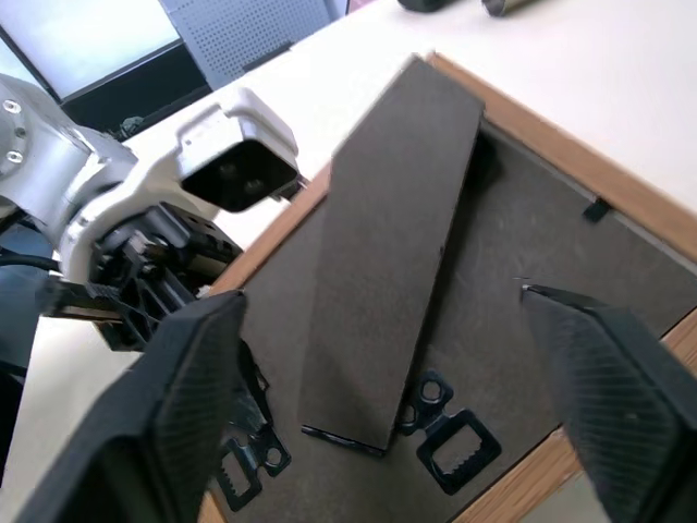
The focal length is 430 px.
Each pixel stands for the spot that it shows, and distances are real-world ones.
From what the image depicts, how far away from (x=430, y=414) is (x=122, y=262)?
0.136 m

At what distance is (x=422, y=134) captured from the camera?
0.422ft

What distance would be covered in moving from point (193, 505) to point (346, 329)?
69 mm

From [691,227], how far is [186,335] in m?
0.118

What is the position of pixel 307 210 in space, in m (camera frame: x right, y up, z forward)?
(-0.012, 0.018, 0.154)

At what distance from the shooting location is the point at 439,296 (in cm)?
12.7

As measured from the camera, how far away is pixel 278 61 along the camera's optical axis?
25.09 inches

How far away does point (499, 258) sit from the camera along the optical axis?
0.123 metres

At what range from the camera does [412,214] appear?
0.418 feet

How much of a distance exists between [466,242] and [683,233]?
0.052 m

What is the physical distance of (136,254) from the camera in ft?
0.555

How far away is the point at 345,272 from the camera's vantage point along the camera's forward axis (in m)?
0.133

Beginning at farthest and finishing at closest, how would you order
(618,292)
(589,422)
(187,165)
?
(187,165), (618,292), (589,422)

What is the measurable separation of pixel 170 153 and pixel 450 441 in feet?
0.491

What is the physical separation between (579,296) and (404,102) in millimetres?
77

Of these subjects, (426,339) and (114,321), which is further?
(114,321)

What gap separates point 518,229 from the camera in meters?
0.122

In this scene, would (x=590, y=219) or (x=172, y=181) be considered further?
(x=172, y=181)

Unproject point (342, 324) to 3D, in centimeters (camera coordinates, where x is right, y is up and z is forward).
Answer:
(0.0, -1.9, 13.2)

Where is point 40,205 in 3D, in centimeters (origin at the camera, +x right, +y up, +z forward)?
(-14.5, 2.7, 20.5)

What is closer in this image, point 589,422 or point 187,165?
point 589,422

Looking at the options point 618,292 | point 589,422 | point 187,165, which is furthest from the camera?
point 187,165

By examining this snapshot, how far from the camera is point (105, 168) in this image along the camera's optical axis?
0.670 ft
